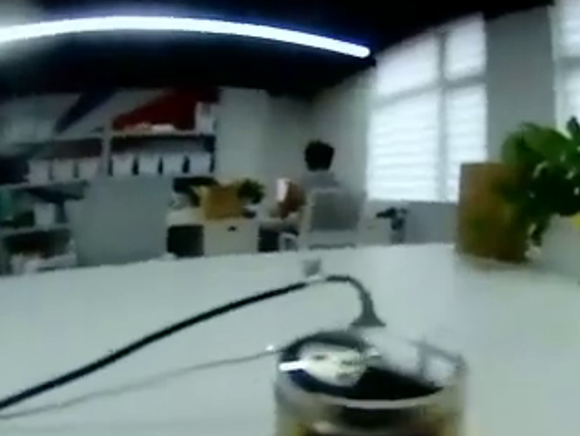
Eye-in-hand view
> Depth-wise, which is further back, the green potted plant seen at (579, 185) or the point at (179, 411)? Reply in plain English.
Comparing the point at (179, 411) and the green potted plant seen at (579, 185), the more distant object is the green potted plant seen at (579, 185).
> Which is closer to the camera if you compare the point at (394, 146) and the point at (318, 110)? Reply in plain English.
Of the point at (394, 146) and the point at (318, 110), the shallower in depth is the point at (394, 146).
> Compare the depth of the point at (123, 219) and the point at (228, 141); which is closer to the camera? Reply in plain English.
Comparing how far the point at (123, 219) and the point at (228, 141) are from the camera, the nearer is the point at (123, 219).
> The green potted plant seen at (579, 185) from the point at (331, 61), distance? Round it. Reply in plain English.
A straight line from the green potted plant seen at (579, 185) to the point at (331, 61) would be 464 cm long.
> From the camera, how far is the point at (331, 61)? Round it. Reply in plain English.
The picture puts the point at (331, 61) at a depth of 482 cm.
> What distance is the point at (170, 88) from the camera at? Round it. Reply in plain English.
The distance between the camera and the point at (170, 88) comes out to 479 cm.
